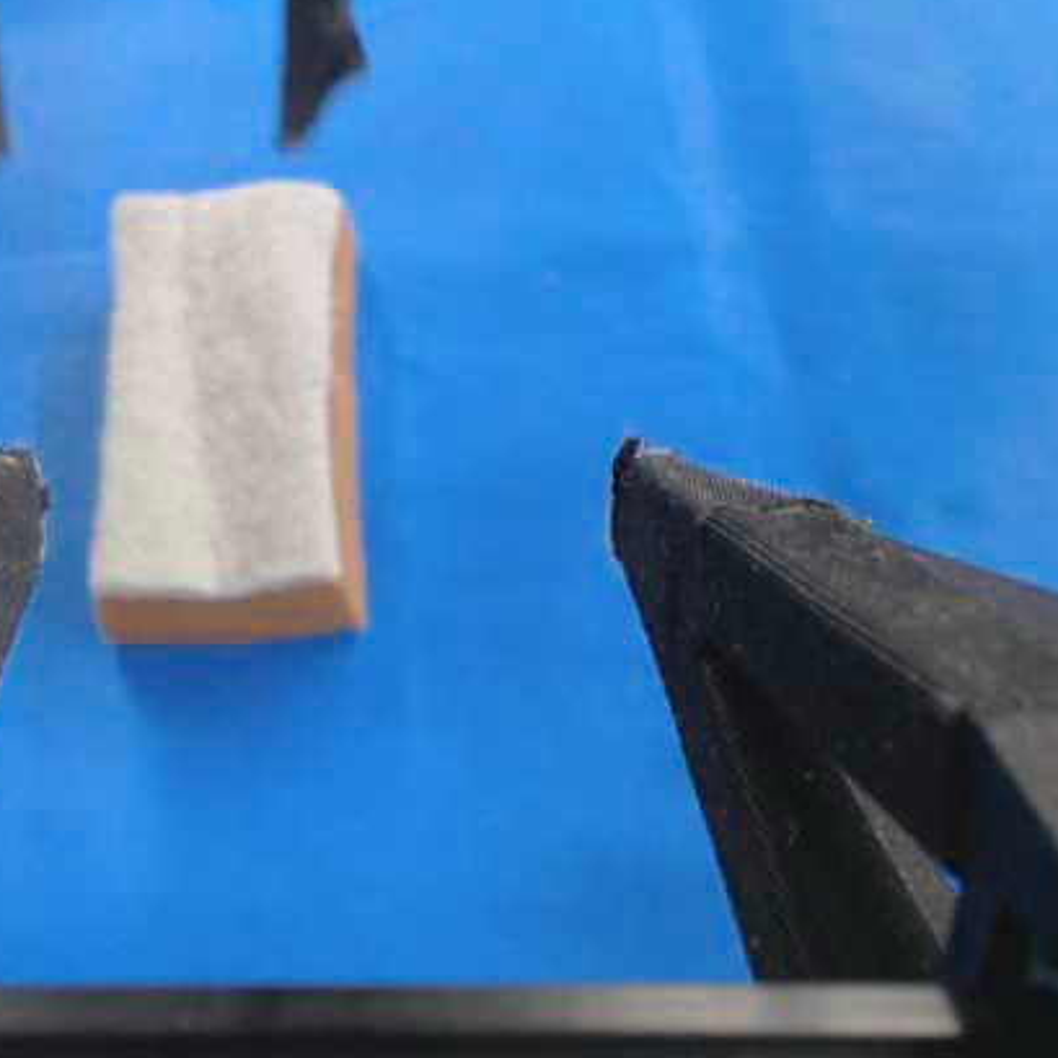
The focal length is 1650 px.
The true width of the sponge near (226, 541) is 6 centimetres.
